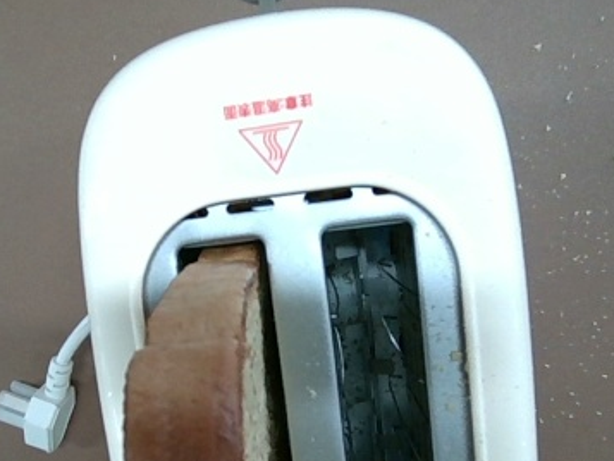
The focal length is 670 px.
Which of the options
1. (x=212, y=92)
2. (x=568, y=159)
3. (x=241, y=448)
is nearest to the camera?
(x=241, y=448)

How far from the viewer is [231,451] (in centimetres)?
10.8

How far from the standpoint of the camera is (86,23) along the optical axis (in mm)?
342

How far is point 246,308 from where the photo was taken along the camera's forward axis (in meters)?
0.148

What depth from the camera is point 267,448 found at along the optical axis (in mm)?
181

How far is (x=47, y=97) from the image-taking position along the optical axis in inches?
13.54

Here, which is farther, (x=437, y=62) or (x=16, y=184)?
(x=16, y=184)

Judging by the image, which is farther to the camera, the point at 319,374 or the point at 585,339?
the point at 585,339

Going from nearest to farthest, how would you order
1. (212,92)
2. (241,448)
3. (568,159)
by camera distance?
(241,448) → (212,92) → (568,159)

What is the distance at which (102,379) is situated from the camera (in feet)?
0.625

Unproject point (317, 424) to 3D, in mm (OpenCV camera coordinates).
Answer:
(3, 57, 192)

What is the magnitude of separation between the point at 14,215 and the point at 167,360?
26.7 centimetres

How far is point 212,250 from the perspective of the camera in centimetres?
19.2

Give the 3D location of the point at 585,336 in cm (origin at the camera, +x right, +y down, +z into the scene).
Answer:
(14.1, 5.5, 34.7)

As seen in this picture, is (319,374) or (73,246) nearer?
(319,374)

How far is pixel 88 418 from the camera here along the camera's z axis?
350 mm

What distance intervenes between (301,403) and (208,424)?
0.086 metres

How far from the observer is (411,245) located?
0.617ft

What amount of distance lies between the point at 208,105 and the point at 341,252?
5.6 cm

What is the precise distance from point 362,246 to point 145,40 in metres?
0.201

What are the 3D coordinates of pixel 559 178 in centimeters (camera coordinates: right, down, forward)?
(12.4, -2.5, 34.4)

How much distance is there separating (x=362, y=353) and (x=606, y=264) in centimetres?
19.6

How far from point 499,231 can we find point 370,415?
0.221 feet
